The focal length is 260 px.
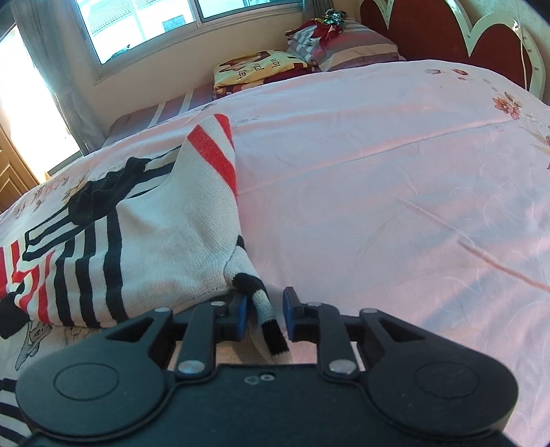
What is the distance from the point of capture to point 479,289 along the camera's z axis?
13.0 centimetres

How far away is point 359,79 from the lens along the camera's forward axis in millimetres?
369

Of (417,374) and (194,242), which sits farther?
(194,242)

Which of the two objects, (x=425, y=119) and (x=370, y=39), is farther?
(x=370, y=39)

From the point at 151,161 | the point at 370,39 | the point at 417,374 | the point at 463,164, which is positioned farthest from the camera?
the point at 370,39

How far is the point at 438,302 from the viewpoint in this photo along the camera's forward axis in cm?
13.6

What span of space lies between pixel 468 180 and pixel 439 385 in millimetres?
228

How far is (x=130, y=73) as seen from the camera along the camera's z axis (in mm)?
1366

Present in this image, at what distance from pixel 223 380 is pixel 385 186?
8.08 inches

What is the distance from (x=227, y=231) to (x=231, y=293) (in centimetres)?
5.6

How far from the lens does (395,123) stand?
0.26m

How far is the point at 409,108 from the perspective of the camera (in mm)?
281

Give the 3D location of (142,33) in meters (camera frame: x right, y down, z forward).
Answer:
(-0.958, -1.512, 1.309)

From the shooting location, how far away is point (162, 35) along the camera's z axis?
1259 millimetres

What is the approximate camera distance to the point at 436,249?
0.519 feet

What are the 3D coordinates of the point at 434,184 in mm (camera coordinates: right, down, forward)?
(150, -44, 194)

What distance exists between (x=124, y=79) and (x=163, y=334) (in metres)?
2.01

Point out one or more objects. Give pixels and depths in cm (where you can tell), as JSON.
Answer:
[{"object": "pink floral bedsheet", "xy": [395, 179], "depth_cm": 20.9}, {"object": "cartoon-print cloth", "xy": [35, 343]}, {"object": "sweater", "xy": [265, 309], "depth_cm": 12.6}]
